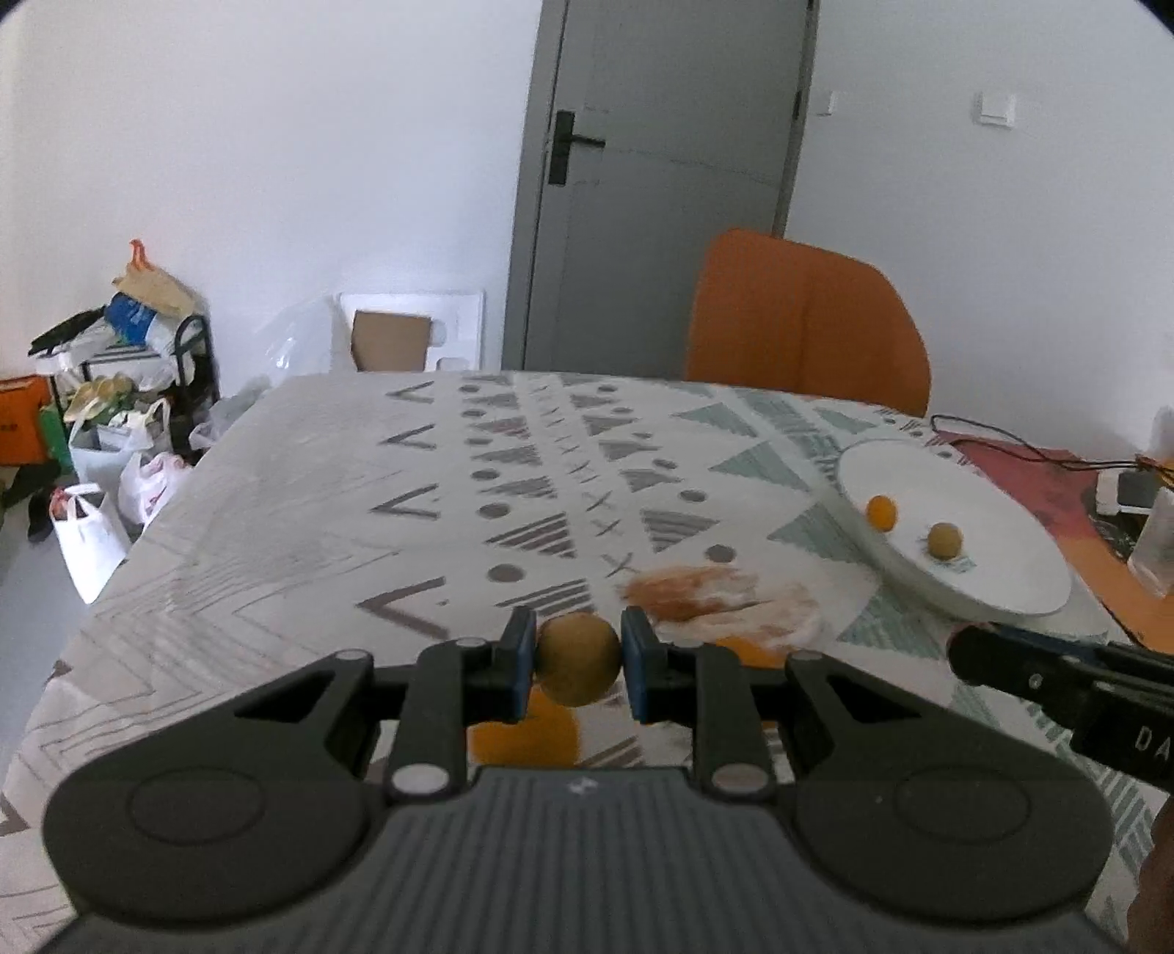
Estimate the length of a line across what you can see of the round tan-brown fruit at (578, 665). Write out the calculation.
True size ≈ 2.4 cm
Opposite edges: (578, 611), (578, 707)
Size in pixels = 707 - 611 = 96 px
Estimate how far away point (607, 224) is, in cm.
155.0
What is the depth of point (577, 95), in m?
1.306
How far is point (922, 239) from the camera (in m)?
1.047
